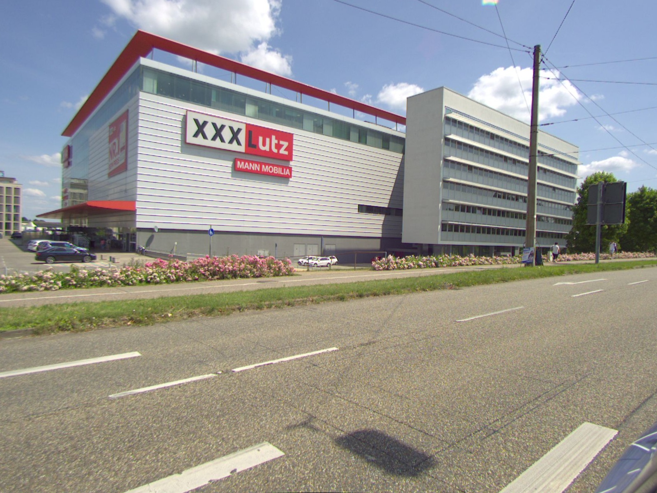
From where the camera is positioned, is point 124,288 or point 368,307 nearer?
point 368,307

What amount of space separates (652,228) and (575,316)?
48.4 m

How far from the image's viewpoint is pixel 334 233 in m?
74.3

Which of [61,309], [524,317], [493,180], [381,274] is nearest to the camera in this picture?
[61,309]

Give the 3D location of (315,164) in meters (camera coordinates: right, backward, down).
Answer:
(-2.22, -70.87, -13.79)

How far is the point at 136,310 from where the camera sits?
7.52 metres

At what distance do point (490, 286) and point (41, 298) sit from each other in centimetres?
1295

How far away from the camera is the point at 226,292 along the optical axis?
9.93 m

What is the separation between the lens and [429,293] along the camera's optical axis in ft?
39.5

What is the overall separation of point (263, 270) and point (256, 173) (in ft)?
165

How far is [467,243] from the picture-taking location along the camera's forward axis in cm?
7191

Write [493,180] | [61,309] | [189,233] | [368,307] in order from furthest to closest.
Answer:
[493,180], [189,233], [368,307], [61,309]

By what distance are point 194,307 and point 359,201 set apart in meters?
71.1

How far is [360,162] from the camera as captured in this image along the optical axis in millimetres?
77805

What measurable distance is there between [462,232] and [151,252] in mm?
49596

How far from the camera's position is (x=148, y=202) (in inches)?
2087

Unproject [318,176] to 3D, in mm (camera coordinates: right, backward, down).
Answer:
(-1883, -71343, -11917)

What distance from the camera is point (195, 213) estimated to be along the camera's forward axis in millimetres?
57244

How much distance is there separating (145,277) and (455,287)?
396 inches

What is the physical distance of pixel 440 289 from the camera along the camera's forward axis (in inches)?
513

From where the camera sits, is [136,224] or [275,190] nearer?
[136,224]

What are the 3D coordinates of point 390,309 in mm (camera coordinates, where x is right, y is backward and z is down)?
(1385, -9179, 1344)

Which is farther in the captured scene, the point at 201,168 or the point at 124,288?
the point at 201,168
